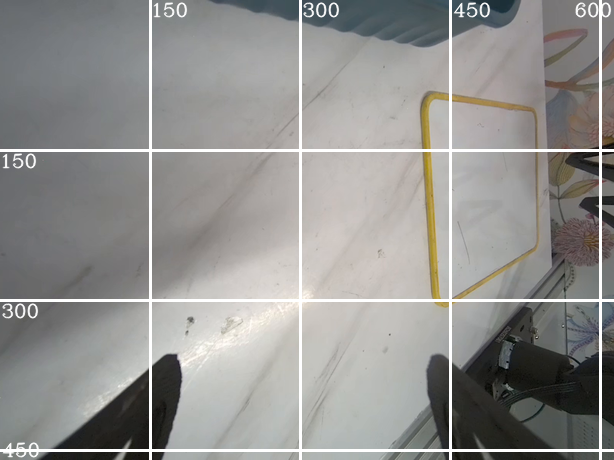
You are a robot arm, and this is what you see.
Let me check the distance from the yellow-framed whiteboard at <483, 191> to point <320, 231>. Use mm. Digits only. 256
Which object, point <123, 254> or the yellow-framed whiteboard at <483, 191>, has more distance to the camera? yellow-framed whiteboard at <483, 191>
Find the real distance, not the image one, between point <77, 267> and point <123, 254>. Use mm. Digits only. 17
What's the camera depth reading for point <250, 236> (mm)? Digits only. 161
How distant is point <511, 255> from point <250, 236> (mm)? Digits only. 405
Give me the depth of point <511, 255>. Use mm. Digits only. 382
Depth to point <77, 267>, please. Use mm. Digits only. 118
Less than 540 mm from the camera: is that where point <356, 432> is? Yes.
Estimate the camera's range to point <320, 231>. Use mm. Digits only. 189
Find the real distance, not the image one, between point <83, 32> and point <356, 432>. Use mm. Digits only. 305
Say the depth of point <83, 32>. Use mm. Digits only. 113
